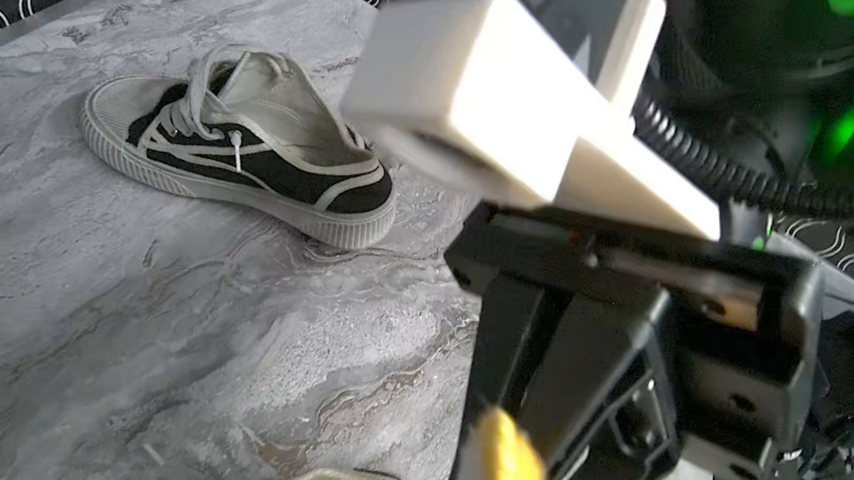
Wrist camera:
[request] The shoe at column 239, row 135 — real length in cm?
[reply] 22.6 centimeters.
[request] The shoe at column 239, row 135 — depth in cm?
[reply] 34.1 centimeters.
